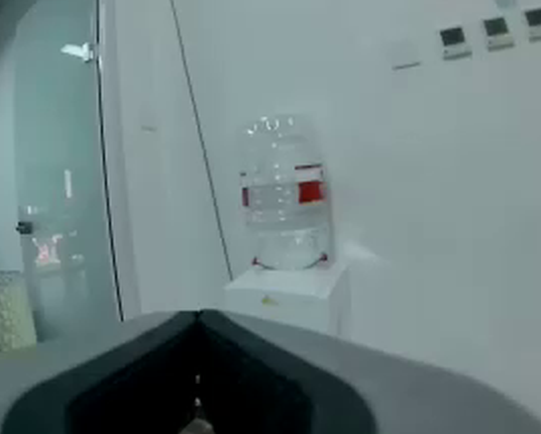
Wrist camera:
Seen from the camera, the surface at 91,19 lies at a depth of 0.980 metres.
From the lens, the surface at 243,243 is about 1.188 metres away.
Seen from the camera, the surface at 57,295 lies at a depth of 1.312 metres.
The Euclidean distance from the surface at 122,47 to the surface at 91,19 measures 0.196 metres.
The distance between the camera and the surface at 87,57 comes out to 0.999 metres.
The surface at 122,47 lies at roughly 1.065 metres from the camera.
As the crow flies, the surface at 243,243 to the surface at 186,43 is 0.889 metres.
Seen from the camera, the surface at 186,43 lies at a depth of 1.144 metres.
